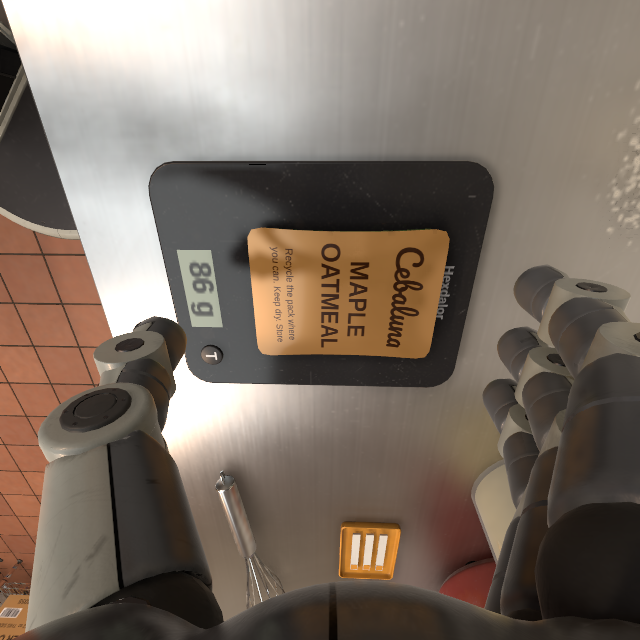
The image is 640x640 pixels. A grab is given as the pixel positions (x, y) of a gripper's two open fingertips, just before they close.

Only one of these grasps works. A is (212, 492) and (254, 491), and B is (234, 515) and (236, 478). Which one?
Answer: A

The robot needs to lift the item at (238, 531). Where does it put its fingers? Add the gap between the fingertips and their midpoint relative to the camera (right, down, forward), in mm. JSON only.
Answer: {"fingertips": [[210, 505], [263, 493]], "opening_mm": 67, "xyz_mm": [-93, 201, 359]}

